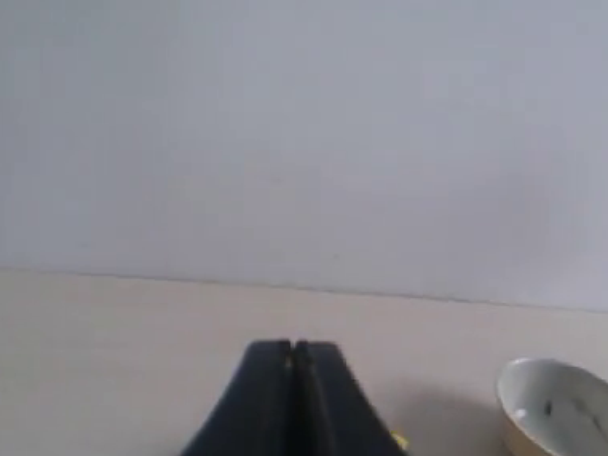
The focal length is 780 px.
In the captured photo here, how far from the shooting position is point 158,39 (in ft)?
2.075

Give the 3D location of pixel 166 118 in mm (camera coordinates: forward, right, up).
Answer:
(674, -119, 95)

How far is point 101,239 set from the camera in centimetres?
73.6

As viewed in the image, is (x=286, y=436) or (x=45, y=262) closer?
(x=286, y=436)

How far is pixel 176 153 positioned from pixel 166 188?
3.8 centimetres

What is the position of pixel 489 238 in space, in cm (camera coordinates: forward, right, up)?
(80.4, 18.8, -1.0)

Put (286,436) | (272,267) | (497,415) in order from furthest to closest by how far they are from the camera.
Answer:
(272,267)
(497,415)
(286,436)

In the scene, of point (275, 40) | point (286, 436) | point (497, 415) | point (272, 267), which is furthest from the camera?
point (272, 267)

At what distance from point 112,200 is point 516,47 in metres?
0.385

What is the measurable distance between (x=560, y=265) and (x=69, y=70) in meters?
0.532

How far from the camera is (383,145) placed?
72.2cm

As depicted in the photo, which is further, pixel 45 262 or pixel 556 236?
pixel 556 236

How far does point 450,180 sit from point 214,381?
0.292m

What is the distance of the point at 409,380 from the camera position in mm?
717

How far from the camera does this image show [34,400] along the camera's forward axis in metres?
0.610

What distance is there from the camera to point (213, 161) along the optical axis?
0.706m

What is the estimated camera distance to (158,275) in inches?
30.25

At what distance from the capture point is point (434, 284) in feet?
2.714

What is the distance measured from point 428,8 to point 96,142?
1.004ft

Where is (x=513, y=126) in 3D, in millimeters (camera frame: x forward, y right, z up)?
(731, 194, 94)

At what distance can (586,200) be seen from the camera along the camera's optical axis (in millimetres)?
793

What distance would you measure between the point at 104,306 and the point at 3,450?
17.8 centimetres

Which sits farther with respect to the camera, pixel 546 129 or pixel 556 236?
pixel 556 236
